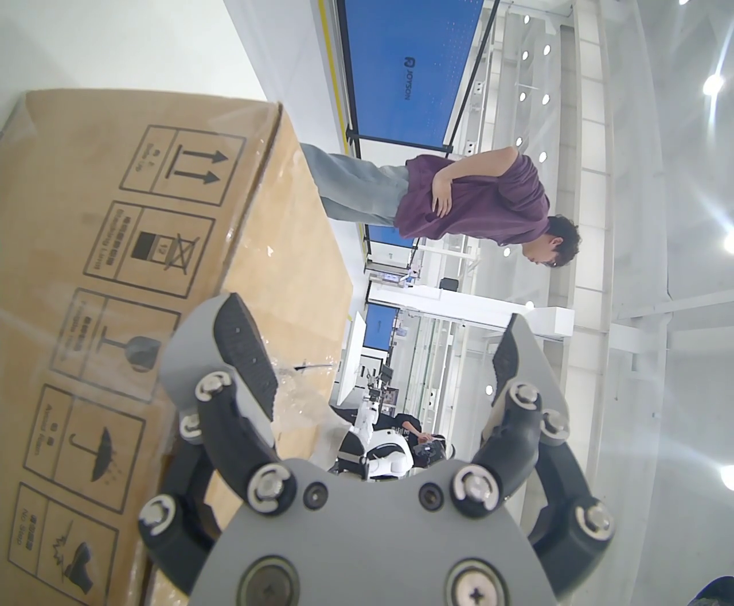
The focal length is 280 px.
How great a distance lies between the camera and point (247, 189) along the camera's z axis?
0.359 feet

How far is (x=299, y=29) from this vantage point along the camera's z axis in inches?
58.80

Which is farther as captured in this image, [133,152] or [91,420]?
[133,152]

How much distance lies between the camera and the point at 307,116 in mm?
1923

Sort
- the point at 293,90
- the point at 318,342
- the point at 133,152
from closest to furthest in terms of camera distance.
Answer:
the point at 133,152, the point at 318,342, the point at 293,90

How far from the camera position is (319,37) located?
1764 millimetres

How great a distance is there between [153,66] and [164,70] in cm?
1.2

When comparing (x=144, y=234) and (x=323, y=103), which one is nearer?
(x=144, y=234)

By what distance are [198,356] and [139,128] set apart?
117 millimetres

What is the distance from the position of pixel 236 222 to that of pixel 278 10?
188.7 centimetres

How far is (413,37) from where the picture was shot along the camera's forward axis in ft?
6.19

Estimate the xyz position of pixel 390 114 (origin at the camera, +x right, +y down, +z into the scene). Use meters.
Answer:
(0.160, -1.830, 2.599)

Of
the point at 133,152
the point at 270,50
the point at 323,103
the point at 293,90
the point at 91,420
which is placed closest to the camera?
the point at 91,420

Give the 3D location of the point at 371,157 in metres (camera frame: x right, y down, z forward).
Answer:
(-0.025, -1.748, 3.247)

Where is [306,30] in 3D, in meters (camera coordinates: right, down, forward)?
(-0.418, -1.673, 1.574)

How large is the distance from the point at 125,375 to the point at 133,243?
0.171ft

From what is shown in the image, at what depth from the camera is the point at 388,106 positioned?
99.25 inches

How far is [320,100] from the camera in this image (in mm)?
2063

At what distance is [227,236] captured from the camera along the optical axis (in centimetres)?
10.6

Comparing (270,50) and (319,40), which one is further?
(319,40)

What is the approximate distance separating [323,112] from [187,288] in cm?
262.2

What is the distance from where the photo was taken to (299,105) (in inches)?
69.11

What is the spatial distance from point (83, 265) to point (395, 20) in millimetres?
2614
